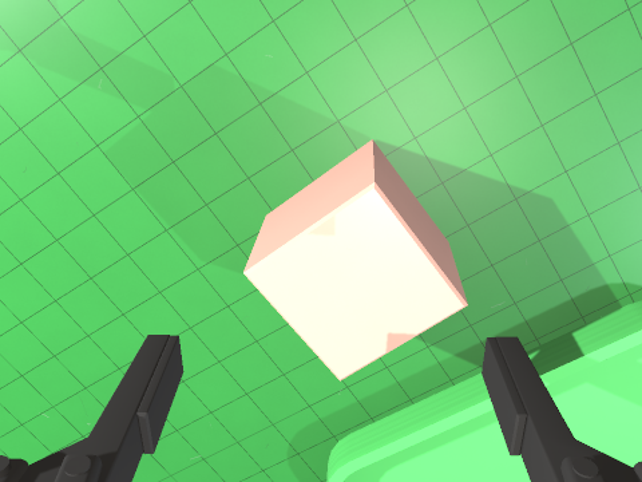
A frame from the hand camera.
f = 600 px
<question>I want the one farther from the camera, the spot at pixel (44, 247) or the cube at (356, 264).</question>
<answer>The spot at pixel (44, 247).</answer>
<question>Say the depth of the spot at pixel (281, 35). Report lengths in cm. Roughly is fine.</question>
<answer>Maybe 22 cm.</answer>
<question>If I'm looking through this camera, how far away is the spot at pixel (637, 6), in cm? Roughly is fine.</question>
<answer>The camera is 21 cm from the spot at pixel (637, 6).</answer>
<question>How far into the scene is the spot at pixel (189, 101), counting from the camera, in cm? Roughly is fine.</question>
<answer>The spot at pixel (189, 101) sits about 23 cm away.</answer>
<question>Checking: how far is the spot at pixel (595, 350) from my camera right now, in cm? Roughly is fine.</question>
<answer>Roughly 25 cm from the viewpoint.</answer>
<question>What is the distance between the camera and the spot at pixel (309, 283), in cm? Roughly is fine.</question>
<answer>Its depth is about 20 cm.</answer>
<question>Can you measure the spot at pixel (281, 35) to the cube at (356, 264), in cm? Roughly is fine.</question>
<answer>Around 9 cm.</answer>
<question>what depth is the spot at pixel (586, 391) at
Report lengths in cm. Roughly is fine.</question>
<answer>Around 27 cm.</answer>
